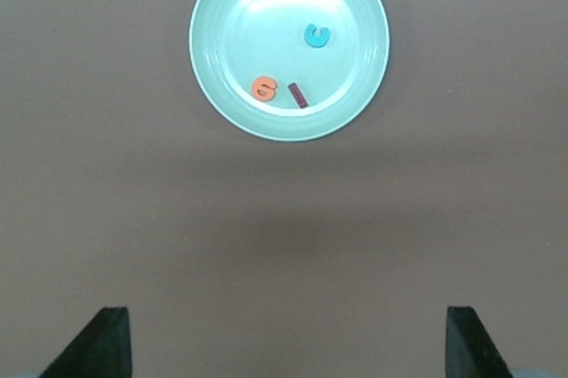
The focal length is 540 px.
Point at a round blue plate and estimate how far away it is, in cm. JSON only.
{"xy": [266, 10], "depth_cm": 54.2}
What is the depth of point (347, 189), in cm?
57.6
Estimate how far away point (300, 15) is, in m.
0.544
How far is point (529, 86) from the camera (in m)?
0.561
